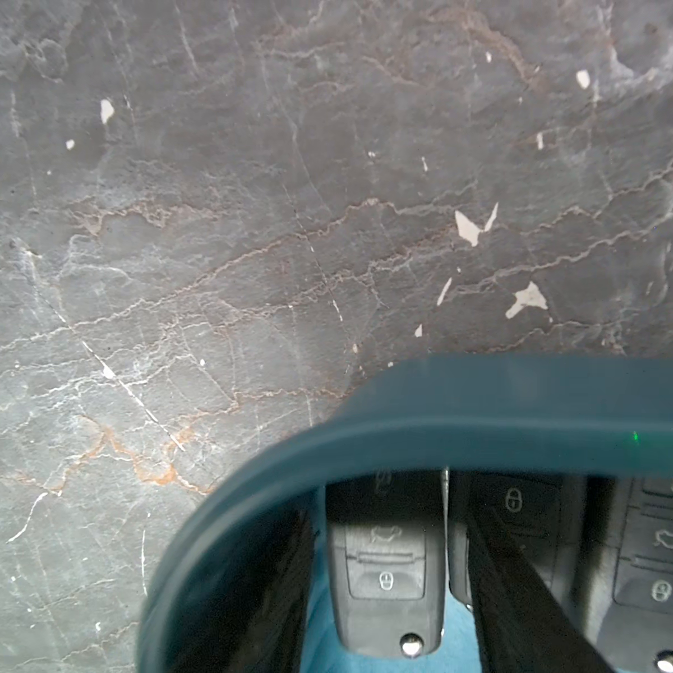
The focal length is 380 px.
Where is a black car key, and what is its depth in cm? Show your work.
Position in the image: (369, 599)
Endpoints: (329, 567), (445, 563)
Size in the image = √((445 − 329)² + (567 − 563)²) = 116 px
Actual size ≈ 2.7 cm
Distance = focal length × actual size / size in the image = 380 × 2.7 / 116 = 8.8 cm
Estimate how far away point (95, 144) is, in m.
0.113
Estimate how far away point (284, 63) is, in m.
0.101
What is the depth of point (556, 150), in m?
0.096
